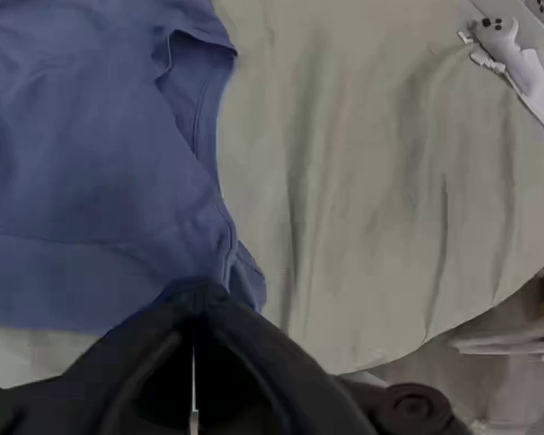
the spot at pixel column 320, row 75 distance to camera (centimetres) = 25.8
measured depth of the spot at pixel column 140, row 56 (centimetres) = 23.3
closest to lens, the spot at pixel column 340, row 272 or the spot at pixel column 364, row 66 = spot at pixel column 340, row 272
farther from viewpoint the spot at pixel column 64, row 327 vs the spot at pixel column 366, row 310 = spot at pixel column 366, row 310
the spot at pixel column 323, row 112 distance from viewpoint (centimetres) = 24.1
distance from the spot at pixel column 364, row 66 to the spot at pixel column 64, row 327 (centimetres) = 31.8
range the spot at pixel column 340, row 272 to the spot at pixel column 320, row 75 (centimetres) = 16.7
